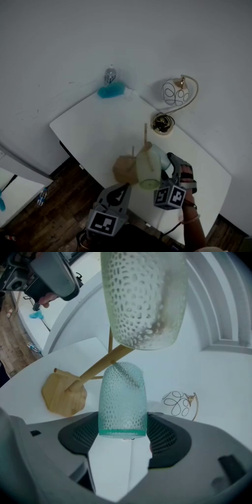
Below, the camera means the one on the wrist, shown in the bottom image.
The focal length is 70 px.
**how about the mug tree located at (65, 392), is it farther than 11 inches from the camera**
no

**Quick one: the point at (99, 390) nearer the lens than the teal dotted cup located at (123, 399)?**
no

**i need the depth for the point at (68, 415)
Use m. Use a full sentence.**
The z-distance from the camera to the point at (68, 415) is 0.180 meters.

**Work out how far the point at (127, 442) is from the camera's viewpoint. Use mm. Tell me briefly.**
The depth of the point at (127, 442) is 349 millimeters.

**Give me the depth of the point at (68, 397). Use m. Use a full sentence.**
The camera sees the point at (68, 397) at a depth of 0.202 meters.

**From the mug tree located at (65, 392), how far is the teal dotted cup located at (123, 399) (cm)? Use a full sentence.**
The straight-line distance between the mug tree located at (65, 392) and the teal dotted cup located at (123, 399) is 22.4 centimeters.

